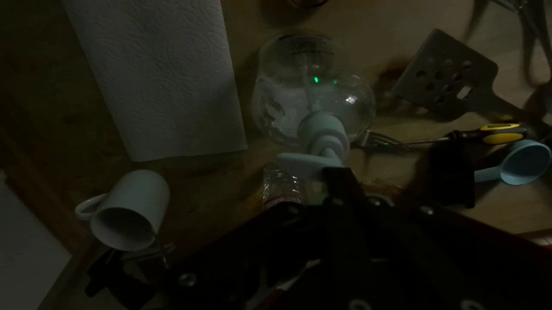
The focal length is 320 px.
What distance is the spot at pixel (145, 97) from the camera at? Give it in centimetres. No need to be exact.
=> about 41 centimetres
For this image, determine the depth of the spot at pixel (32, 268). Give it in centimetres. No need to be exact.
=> about 161 centimetres
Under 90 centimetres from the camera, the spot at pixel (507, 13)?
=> yep
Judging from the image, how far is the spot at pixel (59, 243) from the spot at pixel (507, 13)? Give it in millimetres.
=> about 2191 millimetres
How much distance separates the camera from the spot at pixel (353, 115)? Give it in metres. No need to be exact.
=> about 0.23 metres
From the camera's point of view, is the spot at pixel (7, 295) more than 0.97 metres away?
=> yep
